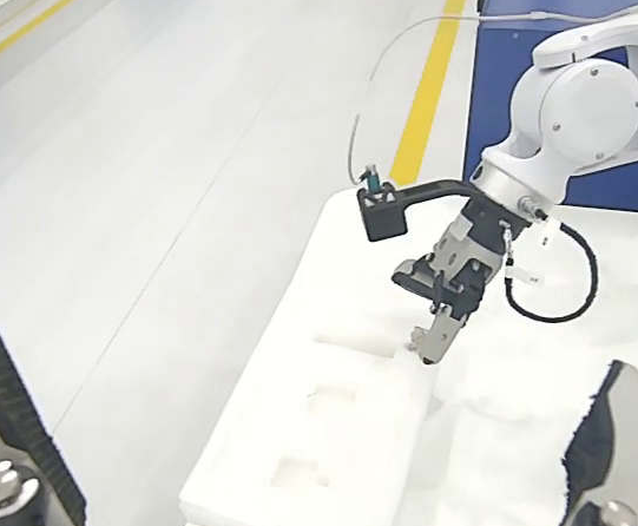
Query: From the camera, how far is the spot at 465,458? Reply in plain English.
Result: Around 0.56m.
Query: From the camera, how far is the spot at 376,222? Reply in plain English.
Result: Around 0.48m.
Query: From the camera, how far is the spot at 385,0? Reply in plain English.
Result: Around 3.14m.
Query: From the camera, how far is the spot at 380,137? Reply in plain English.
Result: Around 2.18m.
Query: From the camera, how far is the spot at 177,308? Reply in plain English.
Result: Around 1.61m.
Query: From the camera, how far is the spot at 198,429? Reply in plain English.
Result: Around 1.30m.
